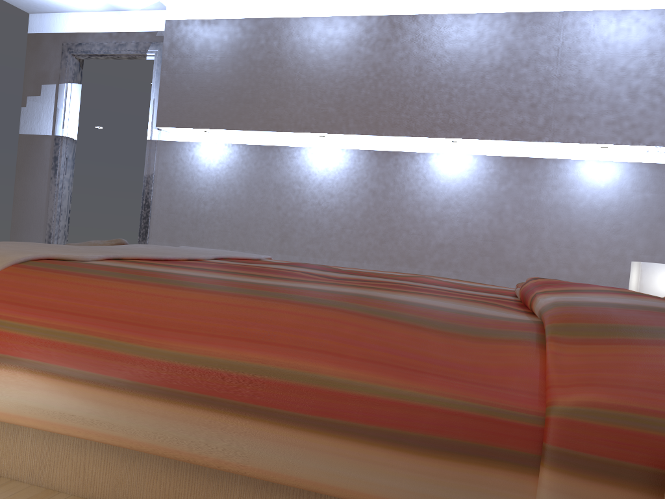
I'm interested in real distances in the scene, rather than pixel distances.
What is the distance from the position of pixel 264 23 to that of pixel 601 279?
2966mm

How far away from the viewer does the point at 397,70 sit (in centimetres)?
395

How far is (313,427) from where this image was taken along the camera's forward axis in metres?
1.06

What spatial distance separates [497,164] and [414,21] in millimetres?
1127

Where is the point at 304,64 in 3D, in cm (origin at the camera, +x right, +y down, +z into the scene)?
(-20, -133, 414)

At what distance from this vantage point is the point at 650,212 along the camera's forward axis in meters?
3.69

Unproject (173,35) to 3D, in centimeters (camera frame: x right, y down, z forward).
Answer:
(-123, -166, 446)

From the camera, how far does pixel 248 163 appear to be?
14.8 ft

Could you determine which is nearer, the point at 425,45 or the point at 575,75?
the point at 575,75

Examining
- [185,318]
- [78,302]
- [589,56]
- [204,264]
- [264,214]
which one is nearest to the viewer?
[185,318]

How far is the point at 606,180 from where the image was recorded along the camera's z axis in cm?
377

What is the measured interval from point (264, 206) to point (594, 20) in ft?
8.44

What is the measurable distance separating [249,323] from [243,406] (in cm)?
17

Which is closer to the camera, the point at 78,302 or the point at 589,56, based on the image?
the point at 78,302

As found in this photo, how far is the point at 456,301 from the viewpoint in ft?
4.64

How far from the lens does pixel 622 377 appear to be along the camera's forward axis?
923 mm

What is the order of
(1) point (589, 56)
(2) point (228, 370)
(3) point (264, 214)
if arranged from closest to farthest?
(2) point (228, 370), (1) point (589, 56), (3) point (264, 214)

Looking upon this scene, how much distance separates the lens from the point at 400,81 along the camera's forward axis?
394 centimetres

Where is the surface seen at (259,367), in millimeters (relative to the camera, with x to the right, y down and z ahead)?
(-139, 224, 1097)

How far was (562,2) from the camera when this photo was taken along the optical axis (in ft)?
12.0

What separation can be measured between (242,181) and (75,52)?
1969 millimetres

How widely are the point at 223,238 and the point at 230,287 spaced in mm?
3304

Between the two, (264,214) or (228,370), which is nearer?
(228,370)
